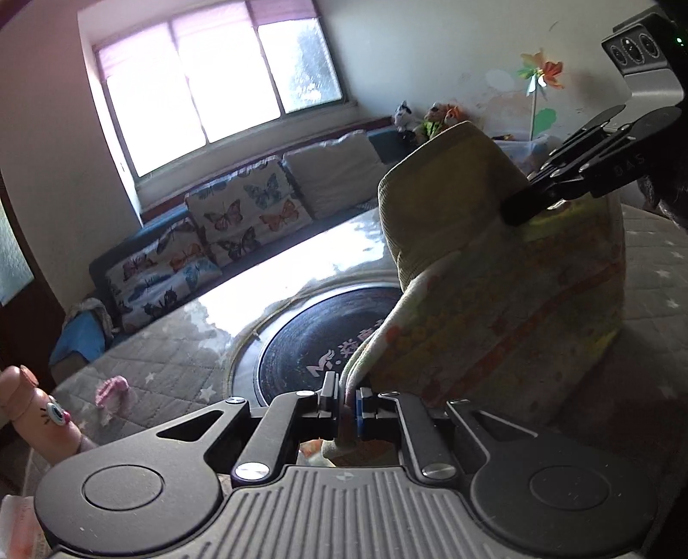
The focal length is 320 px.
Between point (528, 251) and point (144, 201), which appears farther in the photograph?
point (144, 201)

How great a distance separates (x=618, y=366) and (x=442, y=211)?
0.744 ft

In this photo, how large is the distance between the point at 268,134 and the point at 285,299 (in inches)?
94.80

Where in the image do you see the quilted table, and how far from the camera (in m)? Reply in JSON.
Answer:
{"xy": [172, 356], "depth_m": 0.432}

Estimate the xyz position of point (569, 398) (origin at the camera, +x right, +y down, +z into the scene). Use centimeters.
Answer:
(18.6, 7.9, 21.0)

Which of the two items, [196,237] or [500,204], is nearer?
[500,204]

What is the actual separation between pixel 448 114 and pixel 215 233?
5.460 ft

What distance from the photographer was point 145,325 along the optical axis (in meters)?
1.33

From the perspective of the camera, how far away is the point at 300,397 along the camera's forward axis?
105mm

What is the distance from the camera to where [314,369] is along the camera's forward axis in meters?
0.34

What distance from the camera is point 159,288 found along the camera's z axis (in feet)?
4.70

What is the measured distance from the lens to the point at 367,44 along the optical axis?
2.01 m

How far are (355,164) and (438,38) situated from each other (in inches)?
43.13

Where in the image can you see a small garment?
(506,310)

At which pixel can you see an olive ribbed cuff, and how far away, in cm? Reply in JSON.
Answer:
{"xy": [447, 172], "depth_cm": 17.6}

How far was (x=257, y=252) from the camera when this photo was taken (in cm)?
165.9

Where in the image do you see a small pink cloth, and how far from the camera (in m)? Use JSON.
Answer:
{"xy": [115, 394], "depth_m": 0.379}

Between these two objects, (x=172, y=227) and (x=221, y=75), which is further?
(x=221, y=75)

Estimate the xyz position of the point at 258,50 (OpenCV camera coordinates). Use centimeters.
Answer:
(-78.4, -224.0, 210.2)

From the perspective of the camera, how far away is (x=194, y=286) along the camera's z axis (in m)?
1.47

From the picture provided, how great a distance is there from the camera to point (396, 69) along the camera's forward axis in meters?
1.98
